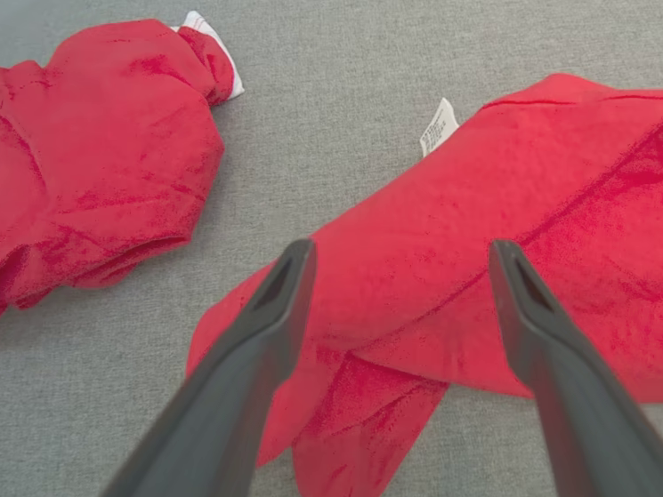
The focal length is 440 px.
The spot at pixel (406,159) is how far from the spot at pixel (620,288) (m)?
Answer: Close to 0.126 m.
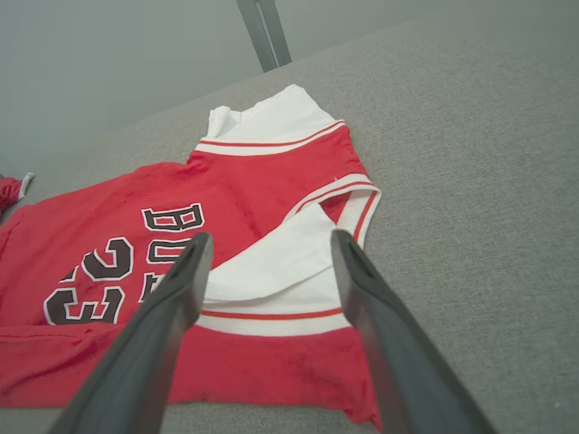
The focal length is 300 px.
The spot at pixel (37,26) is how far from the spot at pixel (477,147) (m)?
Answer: Close to 0.909 m.
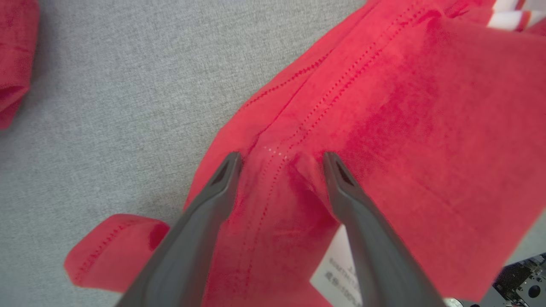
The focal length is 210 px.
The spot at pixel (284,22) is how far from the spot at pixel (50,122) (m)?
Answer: Close to 0.176 m.
